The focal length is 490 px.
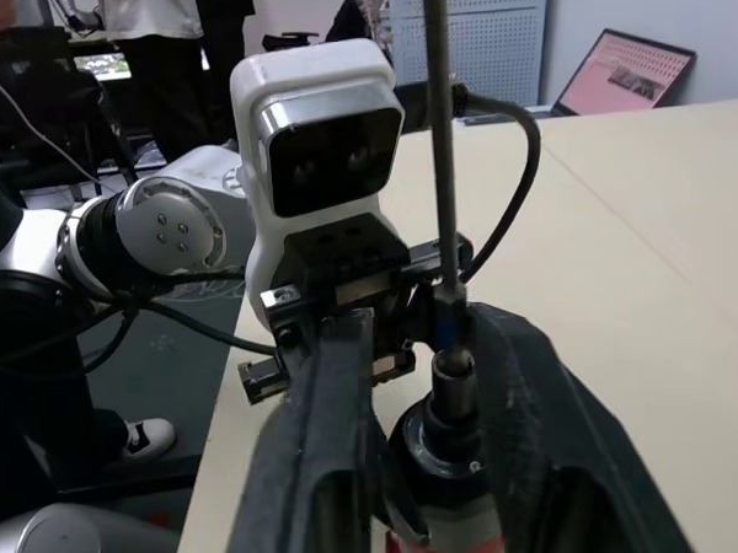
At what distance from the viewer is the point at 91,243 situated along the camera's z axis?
10.27 inches

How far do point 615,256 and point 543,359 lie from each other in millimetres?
413

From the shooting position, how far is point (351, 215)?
16.7 centimetres

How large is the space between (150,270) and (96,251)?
0.033 m

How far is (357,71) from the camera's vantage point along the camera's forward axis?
0.426ft

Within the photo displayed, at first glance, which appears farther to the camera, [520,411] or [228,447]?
[228,447]

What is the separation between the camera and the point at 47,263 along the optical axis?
0.878ft

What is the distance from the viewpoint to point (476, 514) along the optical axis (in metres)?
0.121

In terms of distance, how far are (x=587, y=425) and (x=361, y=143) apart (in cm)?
9.8

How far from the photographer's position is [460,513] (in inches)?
4.69

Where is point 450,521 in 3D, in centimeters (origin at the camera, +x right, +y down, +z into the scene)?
(2.1, 6.2, 12.1)

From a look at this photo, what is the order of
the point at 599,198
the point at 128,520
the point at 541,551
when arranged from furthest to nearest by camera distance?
1. the point at 599,198
2. the point at 128,520
3. the point at 541,551

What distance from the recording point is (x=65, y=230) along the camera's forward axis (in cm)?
26.9

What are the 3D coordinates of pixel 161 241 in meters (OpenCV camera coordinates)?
(-0.104, -0.017, 0.242)

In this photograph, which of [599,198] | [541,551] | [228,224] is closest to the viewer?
[541,551]

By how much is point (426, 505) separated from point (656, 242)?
42.2 centimetres

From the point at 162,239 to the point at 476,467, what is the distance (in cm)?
19.0

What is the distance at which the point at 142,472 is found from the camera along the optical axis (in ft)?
2.700

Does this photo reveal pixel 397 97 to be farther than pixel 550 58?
No

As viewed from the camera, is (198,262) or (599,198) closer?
(198,262)

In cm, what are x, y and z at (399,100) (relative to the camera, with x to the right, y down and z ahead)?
(0.9, -5.2, 14.3)

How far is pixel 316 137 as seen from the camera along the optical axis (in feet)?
0.416

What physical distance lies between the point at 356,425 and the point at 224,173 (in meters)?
0.199
